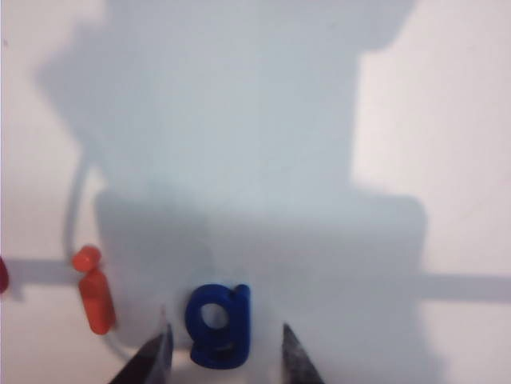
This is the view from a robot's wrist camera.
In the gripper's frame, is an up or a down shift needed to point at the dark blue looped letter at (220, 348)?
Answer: Down
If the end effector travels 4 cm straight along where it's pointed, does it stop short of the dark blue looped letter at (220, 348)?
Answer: No
